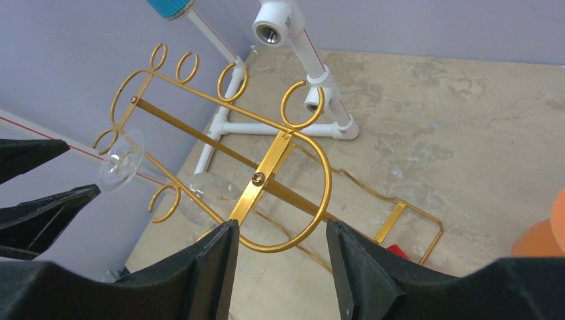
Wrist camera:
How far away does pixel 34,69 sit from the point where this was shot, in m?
0.524 meters
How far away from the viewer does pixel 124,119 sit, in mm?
332 millimeters
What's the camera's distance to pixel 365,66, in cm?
61.4 centimeters
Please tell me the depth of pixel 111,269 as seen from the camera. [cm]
75.0 centimeters
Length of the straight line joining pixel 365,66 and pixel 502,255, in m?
0.421 meters
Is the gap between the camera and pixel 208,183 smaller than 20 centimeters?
no
